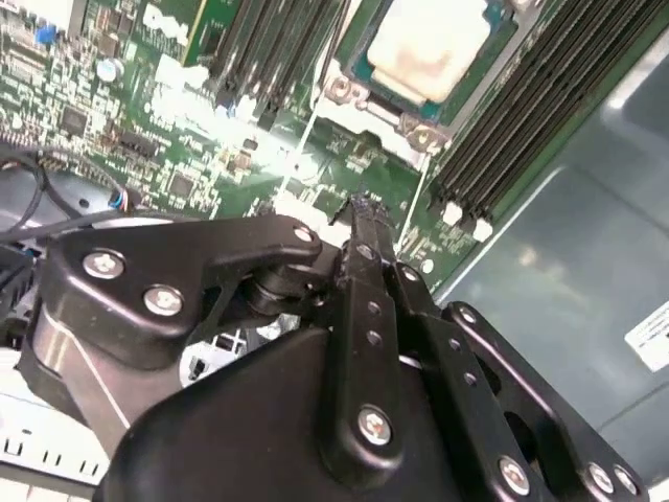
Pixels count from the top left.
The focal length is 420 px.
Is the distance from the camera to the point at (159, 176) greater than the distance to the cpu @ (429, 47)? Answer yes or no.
Yes
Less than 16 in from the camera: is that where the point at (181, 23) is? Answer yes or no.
Yes
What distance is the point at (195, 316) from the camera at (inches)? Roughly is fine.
3 in from the camera.
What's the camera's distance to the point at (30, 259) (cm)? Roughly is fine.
19 cm, roughly.
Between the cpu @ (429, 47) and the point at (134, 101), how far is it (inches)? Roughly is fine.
Roughly 5 in in a straight line.
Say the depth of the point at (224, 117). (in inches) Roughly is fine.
8 in.
